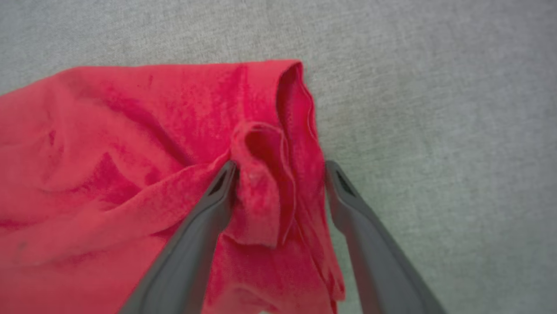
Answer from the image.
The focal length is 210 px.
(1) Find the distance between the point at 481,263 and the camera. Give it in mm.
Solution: 95
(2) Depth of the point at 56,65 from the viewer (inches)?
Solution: 4.9
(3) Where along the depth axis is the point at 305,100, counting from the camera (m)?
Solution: 0.105
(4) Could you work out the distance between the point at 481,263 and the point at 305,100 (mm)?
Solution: 113
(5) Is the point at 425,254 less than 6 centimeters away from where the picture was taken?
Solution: no
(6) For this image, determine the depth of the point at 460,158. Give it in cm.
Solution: 9.7
